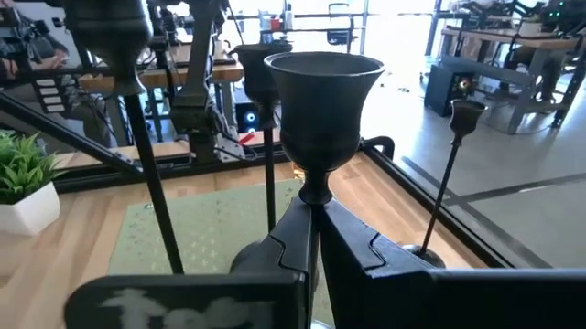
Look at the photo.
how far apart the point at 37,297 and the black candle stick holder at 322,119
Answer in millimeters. 471 mm
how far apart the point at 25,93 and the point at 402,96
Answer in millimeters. 3824 mm
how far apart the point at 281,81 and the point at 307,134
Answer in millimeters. 17 mm
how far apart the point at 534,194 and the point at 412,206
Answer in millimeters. 2091 mm
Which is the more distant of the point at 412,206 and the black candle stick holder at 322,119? the point at 412,206
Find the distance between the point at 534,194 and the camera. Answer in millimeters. 2029 mm
